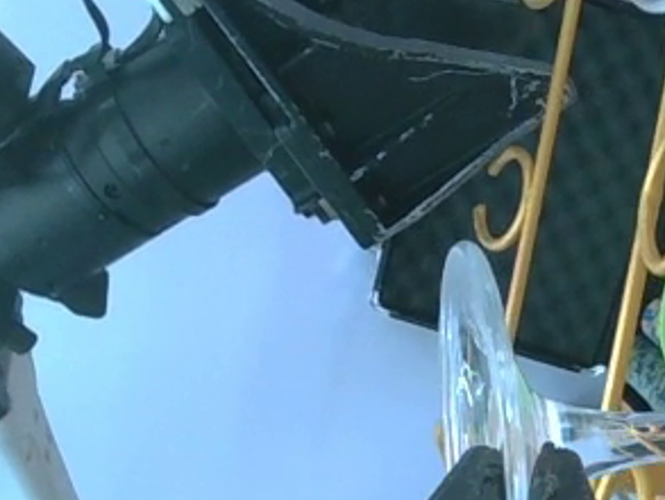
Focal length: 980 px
the surface at <78, 344> distance from viewpoint (millimetres): 838
the surface at <110, 71> range from camera (millimetres): 353
the surface at <346, 269> distance to camera (millimetres): 861
Distance (the surface at <346, 269>, the surface at <593, 39>) (millimetres): 283
